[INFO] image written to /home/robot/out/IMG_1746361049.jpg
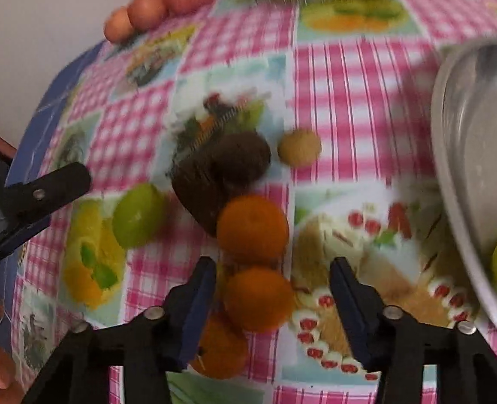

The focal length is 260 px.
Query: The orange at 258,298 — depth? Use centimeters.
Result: 11.9 centimetres
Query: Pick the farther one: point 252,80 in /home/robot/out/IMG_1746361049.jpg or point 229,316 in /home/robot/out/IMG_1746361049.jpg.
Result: point 252,80 in /home/robot/out/IMG_1746361049.jpg
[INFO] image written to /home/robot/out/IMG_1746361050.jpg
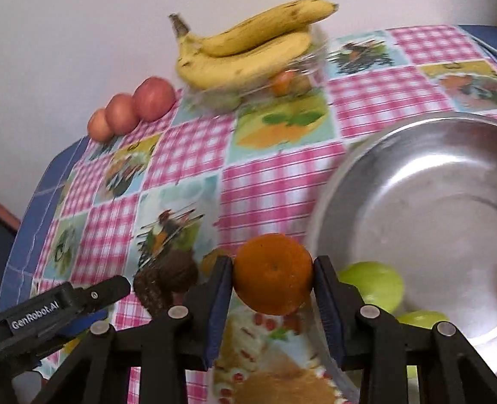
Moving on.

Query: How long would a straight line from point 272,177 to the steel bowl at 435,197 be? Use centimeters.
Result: 14.4 centimetres
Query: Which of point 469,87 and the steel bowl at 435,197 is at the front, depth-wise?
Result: the steel bowl at 435,197
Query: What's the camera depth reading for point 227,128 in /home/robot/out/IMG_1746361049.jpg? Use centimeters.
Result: 20.0 centimetres
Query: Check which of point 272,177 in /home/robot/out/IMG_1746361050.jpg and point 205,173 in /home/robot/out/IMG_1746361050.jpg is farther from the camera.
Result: point 205,173 in /home/robot/out/IMG_1746361050.jpg
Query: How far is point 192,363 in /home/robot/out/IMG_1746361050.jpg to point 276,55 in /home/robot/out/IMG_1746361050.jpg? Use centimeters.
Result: 29.3 centimetres
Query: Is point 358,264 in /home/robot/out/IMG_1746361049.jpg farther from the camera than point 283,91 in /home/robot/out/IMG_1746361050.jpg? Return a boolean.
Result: false
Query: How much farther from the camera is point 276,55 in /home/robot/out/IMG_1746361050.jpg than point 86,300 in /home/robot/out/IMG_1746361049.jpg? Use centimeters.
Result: 6.2 centimetres
